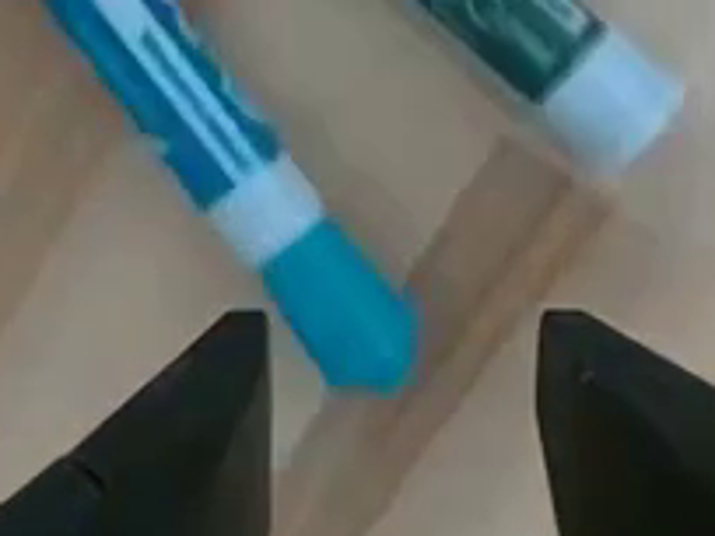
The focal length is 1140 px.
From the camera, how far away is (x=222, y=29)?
0.610 ft

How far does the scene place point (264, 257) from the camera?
175 millimetres

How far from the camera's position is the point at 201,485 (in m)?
0.07

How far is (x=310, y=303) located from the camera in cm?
17.5

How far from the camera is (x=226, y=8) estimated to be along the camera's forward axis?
0.608 ft

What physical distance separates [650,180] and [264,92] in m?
0.06

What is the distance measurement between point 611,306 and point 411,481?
4.5 centimetres

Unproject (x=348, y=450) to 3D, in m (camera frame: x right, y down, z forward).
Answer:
(-0.002, 0.030, 0.197)

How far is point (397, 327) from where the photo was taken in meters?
0.18

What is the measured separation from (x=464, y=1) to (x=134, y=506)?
11.5cm

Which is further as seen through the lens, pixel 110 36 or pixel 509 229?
pixel 509 229

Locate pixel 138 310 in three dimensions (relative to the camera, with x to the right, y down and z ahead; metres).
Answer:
(-0.038, 0.007, 0.195)

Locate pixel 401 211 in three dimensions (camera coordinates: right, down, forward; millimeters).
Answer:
(7, -10, 190)

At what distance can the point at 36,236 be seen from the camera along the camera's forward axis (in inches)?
7.64

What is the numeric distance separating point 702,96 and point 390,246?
0.06 m

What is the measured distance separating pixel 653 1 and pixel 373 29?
45 mm

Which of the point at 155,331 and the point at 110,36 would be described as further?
the point at 155,331

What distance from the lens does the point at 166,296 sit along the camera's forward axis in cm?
19.4

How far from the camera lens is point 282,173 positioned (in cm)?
17.4

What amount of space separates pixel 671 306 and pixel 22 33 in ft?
0.39

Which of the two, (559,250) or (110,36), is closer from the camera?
(110,36)
